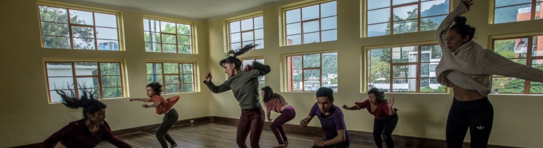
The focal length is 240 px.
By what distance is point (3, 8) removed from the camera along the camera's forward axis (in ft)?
12.5

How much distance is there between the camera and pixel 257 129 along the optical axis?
2.47 meters

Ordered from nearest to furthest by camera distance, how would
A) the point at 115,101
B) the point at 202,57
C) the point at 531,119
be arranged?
1. the point at 531,119
2. the point at 115,101
3. the point at 202,57

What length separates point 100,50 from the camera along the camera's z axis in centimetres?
478

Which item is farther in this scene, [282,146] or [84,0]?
[84,0]

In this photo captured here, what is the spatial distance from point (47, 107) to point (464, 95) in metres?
5.85

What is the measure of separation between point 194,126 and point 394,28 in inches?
180

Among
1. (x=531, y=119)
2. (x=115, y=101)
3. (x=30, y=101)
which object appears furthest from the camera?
(x=115, y=101)

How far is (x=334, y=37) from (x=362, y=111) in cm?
142

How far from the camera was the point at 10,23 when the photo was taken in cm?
388

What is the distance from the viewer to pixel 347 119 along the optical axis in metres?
4.25

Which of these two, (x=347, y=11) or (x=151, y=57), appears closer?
(x=347, y=11)

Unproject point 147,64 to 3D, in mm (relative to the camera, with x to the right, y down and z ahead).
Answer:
(-2796, -212, 5414)

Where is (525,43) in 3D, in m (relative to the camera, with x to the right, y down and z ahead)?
(3.34, -0.40, 3.09)

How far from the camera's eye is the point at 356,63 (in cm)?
410

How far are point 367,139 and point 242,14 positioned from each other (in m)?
3.72

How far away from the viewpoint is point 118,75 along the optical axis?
506 centimetres

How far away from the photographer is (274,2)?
491 cm

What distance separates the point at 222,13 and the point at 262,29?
107 cm

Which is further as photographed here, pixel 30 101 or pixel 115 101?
pixel 115 101

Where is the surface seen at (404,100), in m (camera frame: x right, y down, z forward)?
(2.11, 0.42, 3.75)

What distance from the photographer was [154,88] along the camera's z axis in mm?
3685

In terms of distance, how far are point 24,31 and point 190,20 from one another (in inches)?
116
